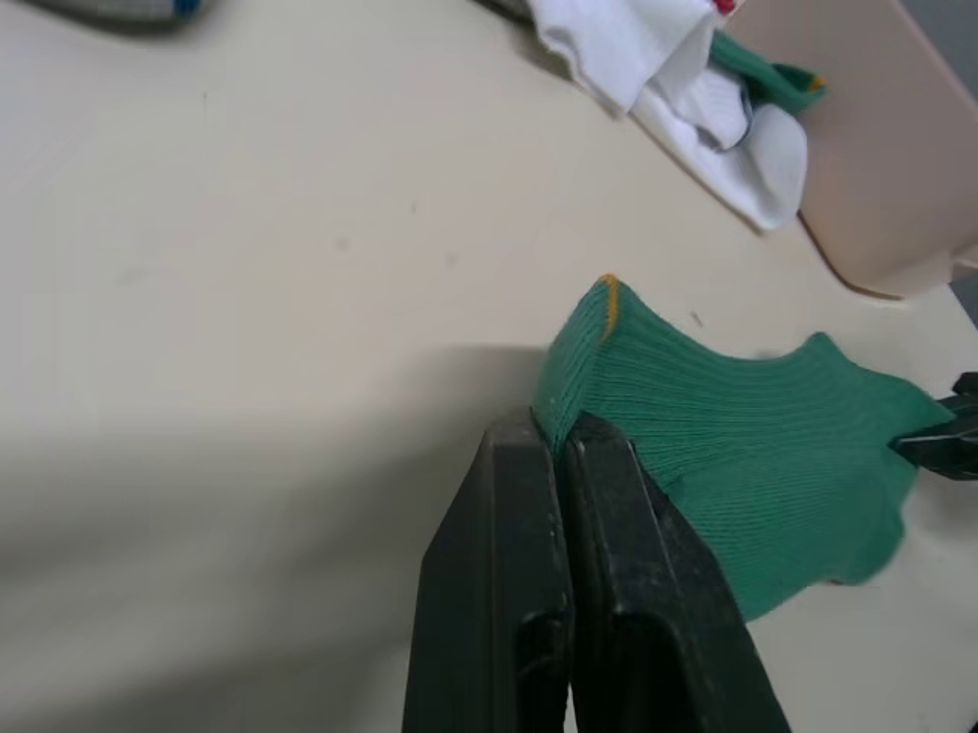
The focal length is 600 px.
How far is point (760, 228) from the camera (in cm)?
32.5
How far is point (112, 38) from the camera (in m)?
0.132
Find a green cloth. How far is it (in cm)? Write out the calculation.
Position in the image: (792, 87)
Opposite edges: (752, 101), (769, 63)
Span in the image = √((769 - 752)² + (101 - 63)²) = 42 px
Physical span ≈ 2.1 cm
Distance = focal length · physical span / span in the image = 600 · 2.1 / 42 = 30.0 cm
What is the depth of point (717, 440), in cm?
14.7
